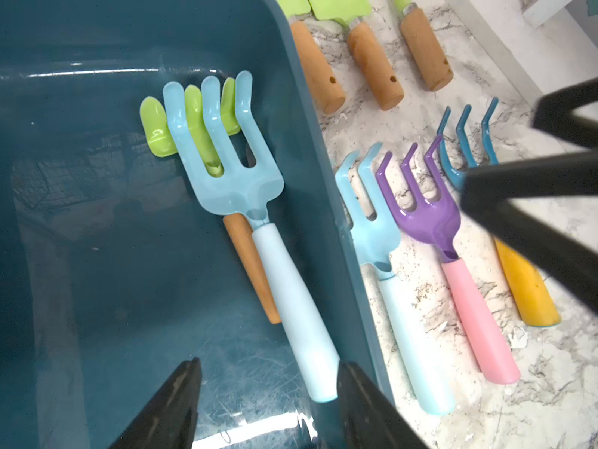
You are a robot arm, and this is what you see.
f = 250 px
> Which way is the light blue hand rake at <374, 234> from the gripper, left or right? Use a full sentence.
The lateral correction needed for the light blue hand rake at <374, 234> is to the right.
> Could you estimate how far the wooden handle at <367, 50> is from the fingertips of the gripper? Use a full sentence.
The straight-line distance between the gripper tips and the wooden handle at <367, 50> is 10.8 inches.
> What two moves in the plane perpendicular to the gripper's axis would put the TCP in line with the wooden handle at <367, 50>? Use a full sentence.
The sideways and vertical offset from the gripper's axis to the wooden handle at <367, 50> is 3.8 inches right and 4.8 inches up.
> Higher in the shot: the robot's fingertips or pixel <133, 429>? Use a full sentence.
In the shot, the robot's fingertips appear higher than pixel <133, 429>.
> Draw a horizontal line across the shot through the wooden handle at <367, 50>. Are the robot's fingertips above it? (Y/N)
N.
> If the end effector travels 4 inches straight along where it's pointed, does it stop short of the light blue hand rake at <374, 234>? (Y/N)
Y.
